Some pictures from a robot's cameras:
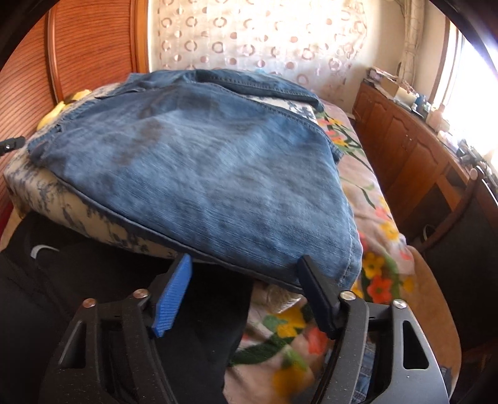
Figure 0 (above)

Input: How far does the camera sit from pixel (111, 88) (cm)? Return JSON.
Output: {"value_cm": 40.3}
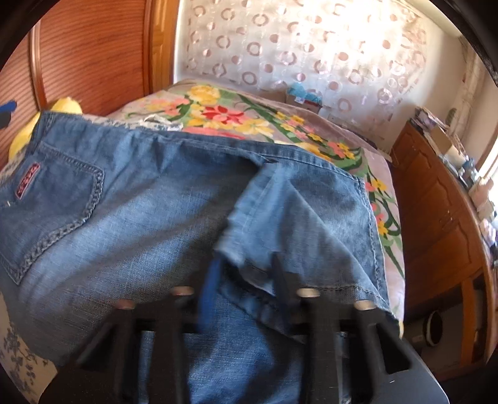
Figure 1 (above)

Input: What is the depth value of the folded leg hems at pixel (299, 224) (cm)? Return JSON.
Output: {"value_cm": 14.6}
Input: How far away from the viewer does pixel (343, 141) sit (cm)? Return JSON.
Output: {"value_cm": 92.1}
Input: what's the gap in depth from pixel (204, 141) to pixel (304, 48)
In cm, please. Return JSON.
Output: {"value_cm": 96.7}
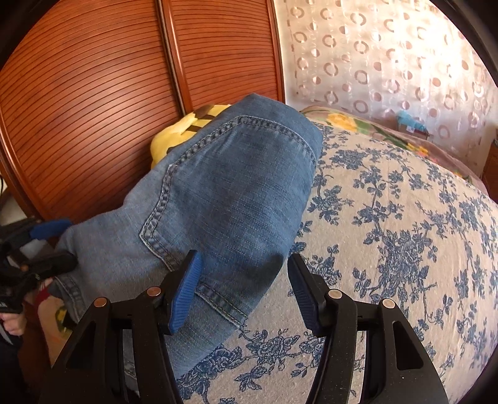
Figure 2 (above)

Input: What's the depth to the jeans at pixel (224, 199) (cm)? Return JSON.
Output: {"value_cm": 13.8}
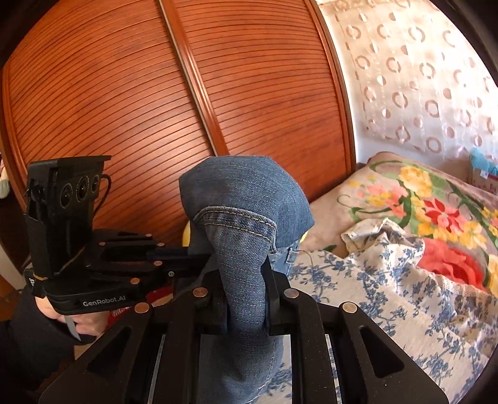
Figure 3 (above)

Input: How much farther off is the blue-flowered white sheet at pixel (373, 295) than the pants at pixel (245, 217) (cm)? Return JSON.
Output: {"value_cm": 9.9}
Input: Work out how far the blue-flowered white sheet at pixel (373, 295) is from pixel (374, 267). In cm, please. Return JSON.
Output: {"value_cm": 23.4}
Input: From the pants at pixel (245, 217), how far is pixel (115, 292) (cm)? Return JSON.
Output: {"value_cm": 9.5}
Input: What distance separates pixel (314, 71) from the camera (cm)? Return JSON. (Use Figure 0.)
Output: {"value_cm": 155.2}
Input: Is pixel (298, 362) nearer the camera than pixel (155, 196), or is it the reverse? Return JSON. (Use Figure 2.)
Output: {"value": "pixel (298, 362)"}
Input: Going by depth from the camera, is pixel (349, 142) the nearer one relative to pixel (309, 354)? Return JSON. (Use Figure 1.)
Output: {"value": false}
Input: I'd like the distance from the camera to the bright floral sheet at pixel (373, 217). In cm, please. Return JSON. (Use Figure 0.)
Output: {"value_cm": 48.9}
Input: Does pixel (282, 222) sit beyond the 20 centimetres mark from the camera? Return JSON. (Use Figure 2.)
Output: {"value": false}
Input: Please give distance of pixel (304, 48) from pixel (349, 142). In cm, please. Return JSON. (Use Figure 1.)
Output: {"value_cm": 104.6}
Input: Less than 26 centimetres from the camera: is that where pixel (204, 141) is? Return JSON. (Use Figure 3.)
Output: {"value": false}
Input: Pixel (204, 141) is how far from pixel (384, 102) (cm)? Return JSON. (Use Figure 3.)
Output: {"value_cm": 166.0}
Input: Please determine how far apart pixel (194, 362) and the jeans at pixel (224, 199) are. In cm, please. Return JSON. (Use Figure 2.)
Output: {"value_cm": 11.5}
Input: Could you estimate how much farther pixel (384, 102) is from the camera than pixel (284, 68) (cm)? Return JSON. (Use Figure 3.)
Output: {"value_cm": 57.8}
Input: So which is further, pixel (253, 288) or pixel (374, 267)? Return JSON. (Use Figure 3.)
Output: {"value": "pixel (374, 267)"}
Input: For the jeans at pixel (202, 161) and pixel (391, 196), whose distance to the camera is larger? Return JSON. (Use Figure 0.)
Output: {"value": "pixel (391, 196)"}
